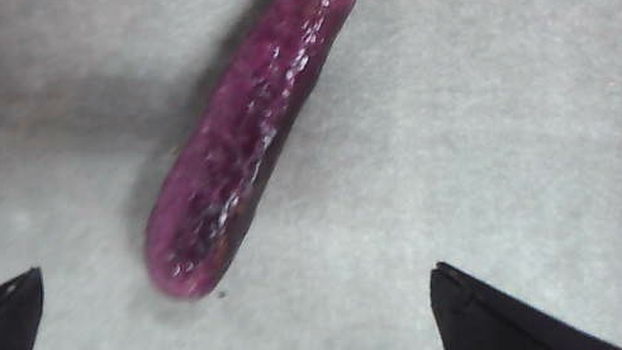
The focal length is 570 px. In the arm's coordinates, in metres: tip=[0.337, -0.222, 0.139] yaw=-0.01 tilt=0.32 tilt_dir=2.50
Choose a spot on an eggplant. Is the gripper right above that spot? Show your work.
Eggplant: pixel (199, 221)
Spot straight below the gripper: (314, 180)
Gap right in the image ≈ -0.041 m
Gap up in the image ≈ -0.010 m
Image right, in the arm's axes = (cos(yaw), sin(yaw)) = (cos(-0.01), sin(-0.01)) = (1.000, -0.010)
Image up, in the arm's axes = (-sin(yaw), cos(yaw)) = (0.010, 1.000)
Move = gap right × image right + gap up × image up = -0.041 × (1.000, -0.010) + (-0.010) × (0.010, 1.000) = (-0.041, -0.010) m
New position = tip + move = (0.337, -0.222) + (-0.041, -0.010) = (0.296, -0.232) m
Distance to move = √((-0.041)² + (-0.010)²) = 0.042 m
Lined up (within 0.02 m)? 0.042 ≥ 0.02, so no
